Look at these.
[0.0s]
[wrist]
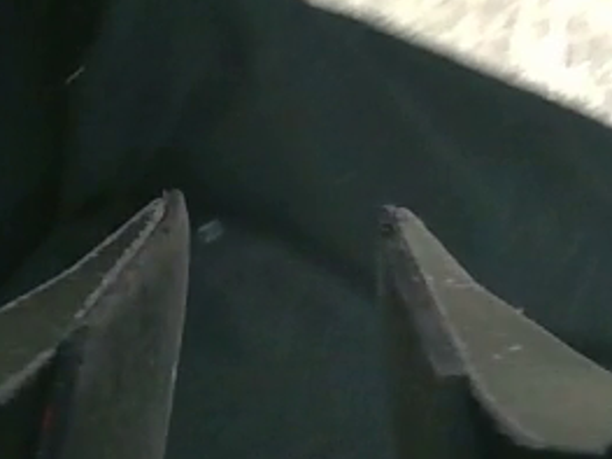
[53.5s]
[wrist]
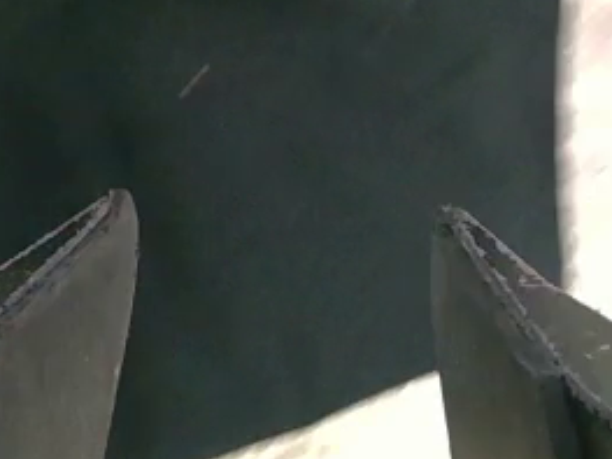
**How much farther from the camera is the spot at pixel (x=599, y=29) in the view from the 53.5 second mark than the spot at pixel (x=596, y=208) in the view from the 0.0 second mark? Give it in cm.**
7.1 cm

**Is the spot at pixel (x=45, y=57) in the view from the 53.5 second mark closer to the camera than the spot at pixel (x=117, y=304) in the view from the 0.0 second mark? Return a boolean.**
false

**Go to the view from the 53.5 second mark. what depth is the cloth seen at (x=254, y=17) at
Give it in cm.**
31.9 cm

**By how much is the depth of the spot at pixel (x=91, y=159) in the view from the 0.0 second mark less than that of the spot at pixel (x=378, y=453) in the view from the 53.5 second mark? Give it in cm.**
20.8 cm

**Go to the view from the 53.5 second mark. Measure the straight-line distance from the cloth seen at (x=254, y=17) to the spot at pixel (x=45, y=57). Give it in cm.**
7.7 cm

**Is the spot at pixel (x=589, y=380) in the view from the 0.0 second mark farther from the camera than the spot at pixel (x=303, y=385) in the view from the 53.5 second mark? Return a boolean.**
false

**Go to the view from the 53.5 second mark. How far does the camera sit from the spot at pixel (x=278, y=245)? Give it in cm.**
35.6 cm

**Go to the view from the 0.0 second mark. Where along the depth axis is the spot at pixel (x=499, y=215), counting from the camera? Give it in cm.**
34.0 cm

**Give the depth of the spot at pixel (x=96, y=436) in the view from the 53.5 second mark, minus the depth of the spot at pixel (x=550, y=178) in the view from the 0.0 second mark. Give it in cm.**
-22.7 cm

